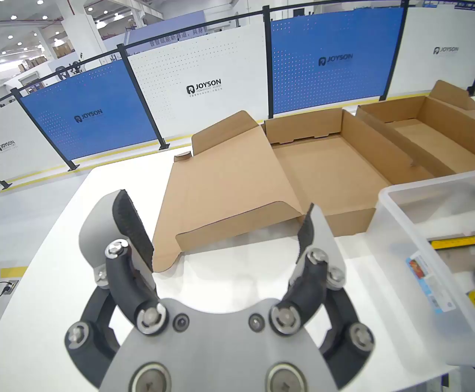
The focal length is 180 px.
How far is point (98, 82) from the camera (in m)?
1.909
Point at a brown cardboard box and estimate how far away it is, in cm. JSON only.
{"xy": [238, 184], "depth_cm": 35.3}
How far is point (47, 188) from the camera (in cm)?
221.7
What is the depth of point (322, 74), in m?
2.005
